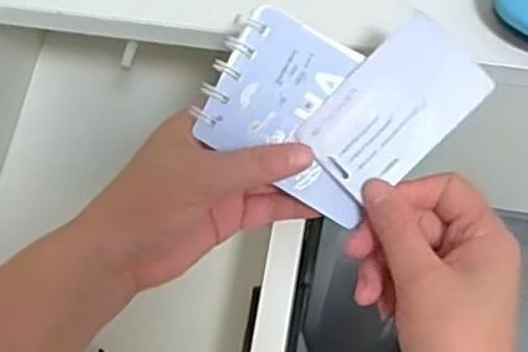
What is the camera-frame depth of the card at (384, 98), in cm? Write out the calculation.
Edge pixels: (329, 175), (459, 46)
Actual span across the line of sight ≈ 9.0 cm
Span in the image = √((459 - 329)² + (175 - 46)²) = 183 px
Focal length ≈ 700 px
Distance = focal length · actual span / span in the image = 700 · 9.0 / 183 = 34.4 cm
